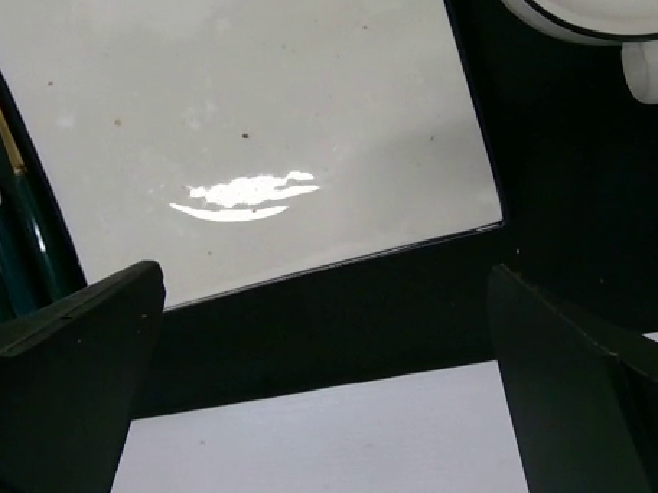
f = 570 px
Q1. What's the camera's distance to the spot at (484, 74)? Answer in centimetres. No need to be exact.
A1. Depth: 23 centimetres.

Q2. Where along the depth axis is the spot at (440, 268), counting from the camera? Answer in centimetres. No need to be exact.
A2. It's 26 centimetres away.

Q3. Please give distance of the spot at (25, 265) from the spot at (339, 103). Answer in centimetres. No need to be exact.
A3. ~20 centimetres

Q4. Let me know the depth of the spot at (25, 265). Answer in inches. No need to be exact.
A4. Its depth is about 12 inches.

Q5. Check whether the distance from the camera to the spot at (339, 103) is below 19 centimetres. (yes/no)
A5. no

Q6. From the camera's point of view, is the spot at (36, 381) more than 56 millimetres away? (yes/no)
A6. yes

